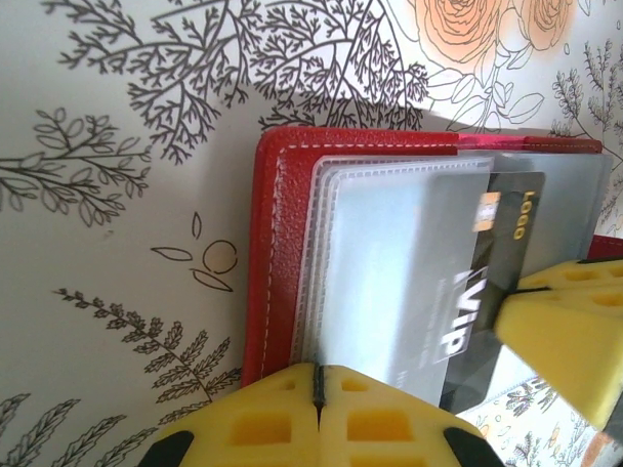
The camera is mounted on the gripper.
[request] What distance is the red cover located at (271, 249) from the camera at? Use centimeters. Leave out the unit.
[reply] 8
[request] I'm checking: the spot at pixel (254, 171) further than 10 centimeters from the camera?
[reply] Nope
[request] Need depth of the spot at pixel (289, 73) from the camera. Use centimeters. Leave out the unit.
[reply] 8
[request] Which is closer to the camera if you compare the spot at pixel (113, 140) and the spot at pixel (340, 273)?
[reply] spot at pixel (113, 140)
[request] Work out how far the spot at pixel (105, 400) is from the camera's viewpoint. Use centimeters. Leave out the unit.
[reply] 7
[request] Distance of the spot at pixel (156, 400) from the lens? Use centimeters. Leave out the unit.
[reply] 8
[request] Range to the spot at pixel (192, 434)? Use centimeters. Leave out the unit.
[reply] 6
